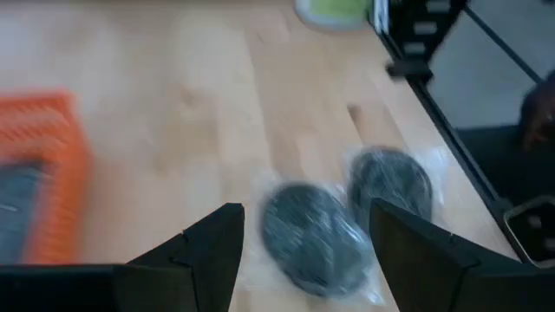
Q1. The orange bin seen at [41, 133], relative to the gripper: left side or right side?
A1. left

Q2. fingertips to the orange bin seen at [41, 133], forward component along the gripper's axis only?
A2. approx. 12.9 centimeters

